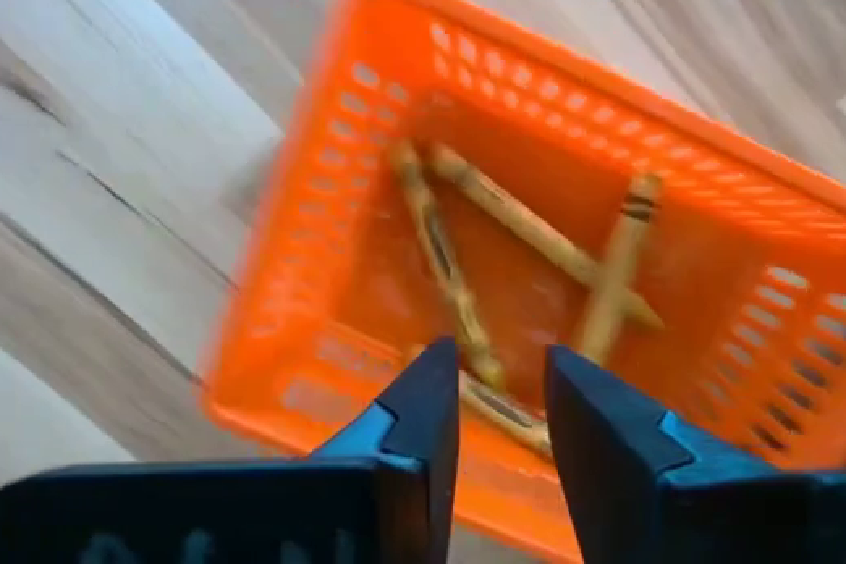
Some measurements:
What vertical correction in the tool frame aligns the tool tip with the yellow crayon located at (452, 167)? Measure in m. Tell me briefly.
Nudge it 0.029 metres up.

Estimate the left/right move needed to align the gripper with the yellow crayon located at (452, 167). Measure in m. Tell me briefly.
0.014 metres left or so.

Distance the end effector must still advance to draw even with the yellow crayon located at (452, 167)? Measure in m. Tell me briefly.
0.071 metres along the approach axis.

does the gripper need to shift left to line up with the orange basket located at (804, 288)
(yes/no)
no

